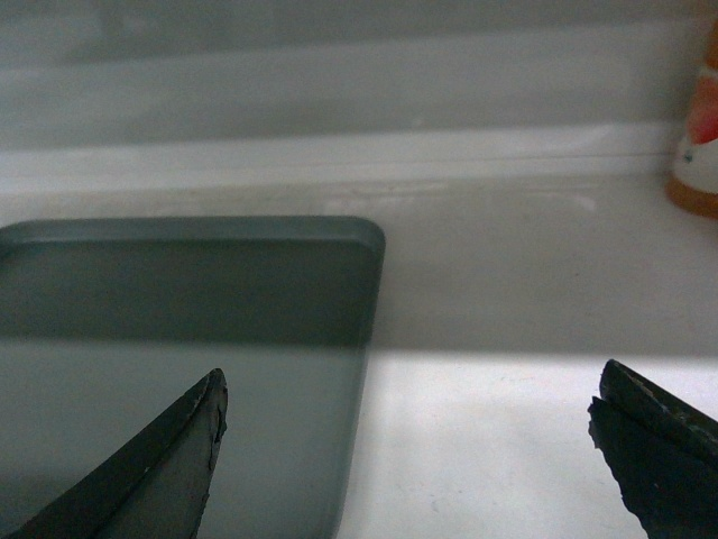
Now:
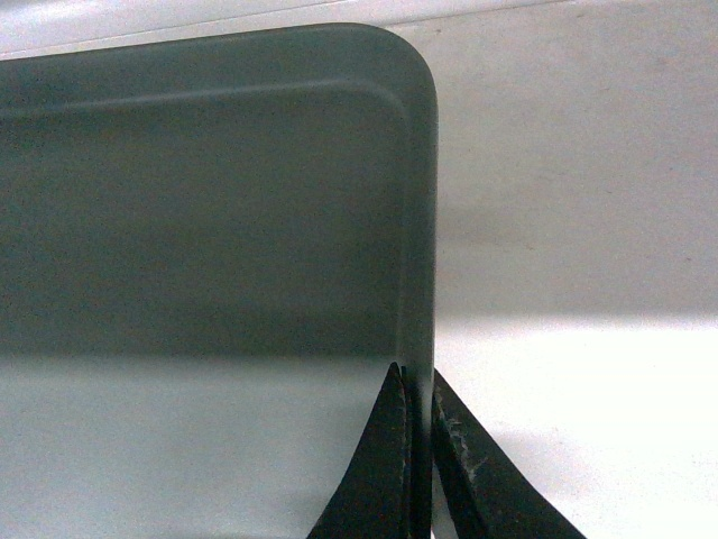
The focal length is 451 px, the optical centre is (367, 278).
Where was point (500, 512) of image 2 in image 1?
on the gripper
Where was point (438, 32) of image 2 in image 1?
[388, 189]
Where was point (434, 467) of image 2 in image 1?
on the gripper
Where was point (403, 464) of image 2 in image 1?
on the gripper
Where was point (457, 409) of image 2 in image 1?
on the gripper
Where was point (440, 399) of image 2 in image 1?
on the gripper
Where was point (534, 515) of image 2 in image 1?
on the gripper
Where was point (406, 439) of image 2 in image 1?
on the gripper
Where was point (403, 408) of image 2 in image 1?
on the gripper
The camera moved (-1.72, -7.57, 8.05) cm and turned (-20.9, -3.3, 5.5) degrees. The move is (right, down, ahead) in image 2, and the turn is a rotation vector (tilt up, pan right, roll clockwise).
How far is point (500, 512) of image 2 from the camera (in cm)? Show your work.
In image 1: it moves with the camera, so can't triangulate
Estimated depth ~ 6.3 cm
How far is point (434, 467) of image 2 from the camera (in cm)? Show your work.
In image 1: it moves with the camera, so can't triangulate
Estimated depth ~ 8.2 cm
